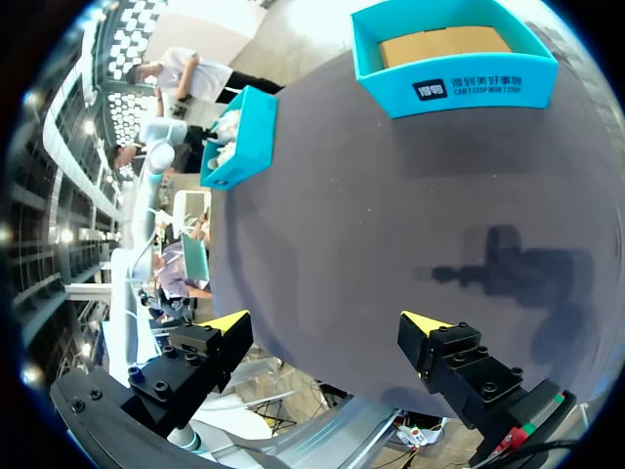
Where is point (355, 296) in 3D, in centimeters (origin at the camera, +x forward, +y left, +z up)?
(42.6, -6.4, -12.1)

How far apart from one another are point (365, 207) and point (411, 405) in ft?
1.520

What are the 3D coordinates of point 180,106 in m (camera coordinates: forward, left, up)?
(5.469, 5.989, 5.462)

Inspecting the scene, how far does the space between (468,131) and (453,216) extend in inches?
6.62

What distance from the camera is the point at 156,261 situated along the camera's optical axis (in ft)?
4.579

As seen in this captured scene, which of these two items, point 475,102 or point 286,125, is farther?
point 286,125

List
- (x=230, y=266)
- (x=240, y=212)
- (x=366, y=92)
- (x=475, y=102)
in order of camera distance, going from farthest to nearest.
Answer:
(x=230, y=266) > (x=240, y=212) > (x=366, y=92) > (x=475, y=102)

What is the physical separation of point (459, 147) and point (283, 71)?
107.46 inches

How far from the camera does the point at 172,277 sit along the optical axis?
1.482m

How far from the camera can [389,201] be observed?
0.383 metres

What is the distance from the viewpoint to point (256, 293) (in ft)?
2.216

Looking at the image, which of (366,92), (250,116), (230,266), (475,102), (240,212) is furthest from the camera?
(230,266)

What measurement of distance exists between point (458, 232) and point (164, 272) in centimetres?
210.0

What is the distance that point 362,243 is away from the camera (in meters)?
0.419

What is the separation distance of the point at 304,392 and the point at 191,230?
2.158 m

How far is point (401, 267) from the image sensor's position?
14.37 inches

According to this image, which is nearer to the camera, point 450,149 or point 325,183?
point 450,149

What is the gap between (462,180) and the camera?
291mm

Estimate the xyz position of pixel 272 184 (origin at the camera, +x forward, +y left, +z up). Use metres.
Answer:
(0.617, 0.168, 0.177)

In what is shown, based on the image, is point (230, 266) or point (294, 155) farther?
point (230, 266)

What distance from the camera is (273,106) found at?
24.59 inches

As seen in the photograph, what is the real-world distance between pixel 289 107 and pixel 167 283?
178.1 cm

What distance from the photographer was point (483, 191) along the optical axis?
0.266m
